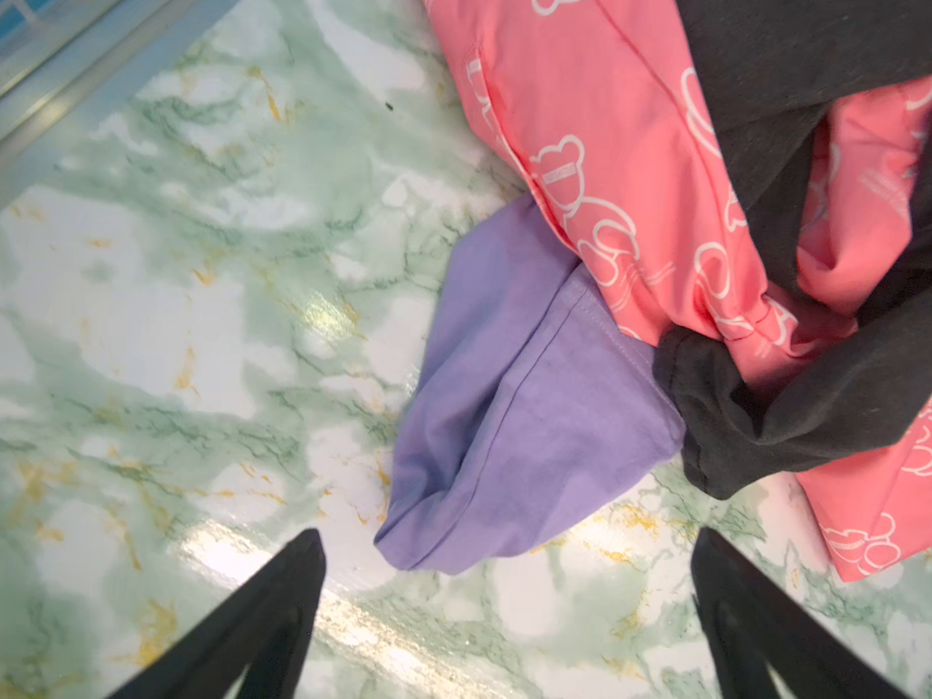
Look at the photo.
From the middle of the image, which direction, left or right, should a sideways sweep go so that it meets the dark grey-black garment at (844, 411) on its way to the border?
right
If this photo were printed across a two-page spread, which page would the dark grey-black garment at (844, 411) be on, right or left?
right
